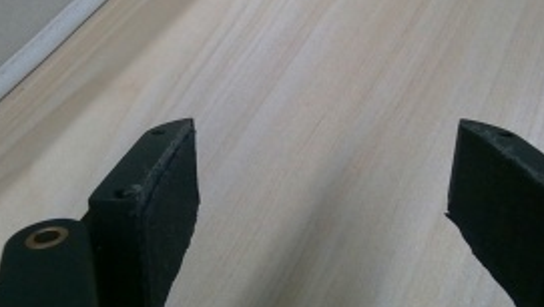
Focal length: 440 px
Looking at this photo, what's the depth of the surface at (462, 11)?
From the viewpoint of this photo, the surface at (462, 11) is 20.3 cm away.

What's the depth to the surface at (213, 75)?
The distance between the lens and the surface at (213, 75) is 19.1 cm.

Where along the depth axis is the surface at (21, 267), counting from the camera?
The depth of the surface at (21, 267) is 6.3 cm.

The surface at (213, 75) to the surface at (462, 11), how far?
Taking depth into account, the surface at (213, 75) and the surface at (462, 11) are 12.4 cm apart.

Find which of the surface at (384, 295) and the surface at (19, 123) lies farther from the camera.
Checking the surface at (384, 295) against the surface at (19, 123), the farther from the camera turns out to be the surface at (19, 123).

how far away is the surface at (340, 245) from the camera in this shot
In this image, the depth of the surface at (340, 245) is roughly 16.5 cm.

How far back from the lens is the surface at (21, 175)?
The distance from the camera to the surface at (21, 175) is 17.5 cm.

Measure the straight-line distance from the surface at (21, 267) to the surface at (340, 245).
The segment joining the surface at (21, 267) and the surface at (340, 245) has a length of 12.0 cm.

